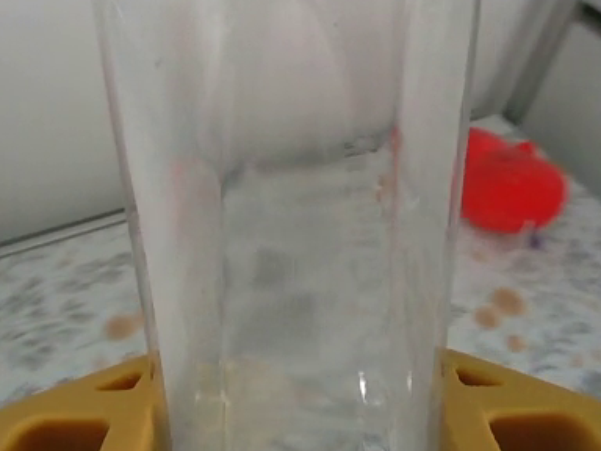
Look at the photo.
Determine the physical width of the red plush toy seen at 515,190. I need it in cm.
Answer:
11.5
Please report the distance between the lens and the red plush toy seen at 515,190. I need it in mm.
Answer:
720
